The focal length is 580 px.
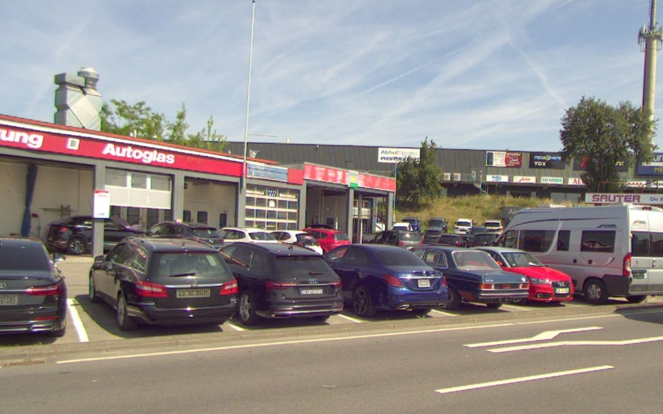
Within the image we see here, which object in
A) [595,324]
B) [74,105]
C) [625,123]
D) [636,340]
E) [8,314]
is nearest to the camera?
[8,314]

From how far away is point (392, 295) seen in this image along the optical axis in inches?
447

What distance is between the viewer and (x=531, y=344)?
8.64 meters

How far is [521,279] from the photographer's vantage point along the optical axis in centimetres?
1337

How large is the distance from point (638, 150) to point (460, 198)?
68.3 feet

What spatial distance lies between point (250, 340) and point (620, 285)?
11.1 meters

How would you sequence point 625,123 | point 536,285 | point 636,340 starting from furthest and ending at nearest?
point 625,123 > point 536,285 > point 636,340

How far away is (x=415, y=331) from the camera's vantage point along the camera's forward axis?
9839 mm

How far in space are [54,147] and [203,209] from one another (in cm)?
1764

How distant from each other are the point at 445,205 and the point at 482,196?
5.54m

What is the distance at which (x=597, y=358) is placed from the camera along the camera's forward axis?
780cm

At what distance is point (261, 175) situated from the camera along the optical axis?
97.8 ft

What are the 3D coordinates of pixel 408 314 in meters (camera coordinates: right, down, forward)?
(1.56, 2.08, 11.47)

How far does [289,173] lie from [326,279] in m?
21.2

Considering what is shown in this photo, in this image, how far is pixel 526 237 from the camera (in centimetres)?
1842

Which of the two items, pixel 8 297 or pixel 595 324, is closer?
pixel 8 297

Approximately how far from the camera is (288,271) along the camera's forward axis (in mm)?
9988

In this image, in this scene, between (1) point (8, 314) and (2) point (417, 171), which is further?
(2) point (417, 171)

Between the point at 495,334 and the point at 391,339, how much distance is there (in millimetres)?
1914

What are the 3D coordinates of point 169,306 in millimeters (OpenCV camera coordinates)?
(-2563, 1521, 9106)

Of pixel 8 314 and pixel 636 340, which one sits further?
pixel 636 340

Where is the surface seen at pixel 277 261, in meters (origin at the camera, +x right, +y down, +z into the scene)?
(-0.96, 0.93, 10.28)

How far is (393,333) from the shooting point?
952 centimetres
